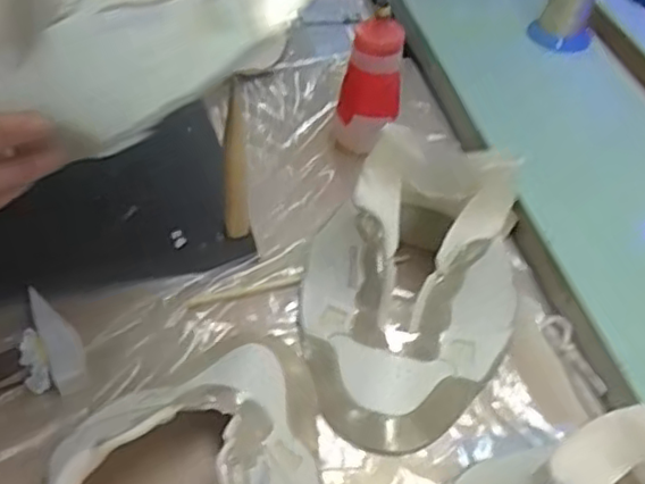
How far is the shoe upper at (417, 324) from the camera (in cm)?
54.2
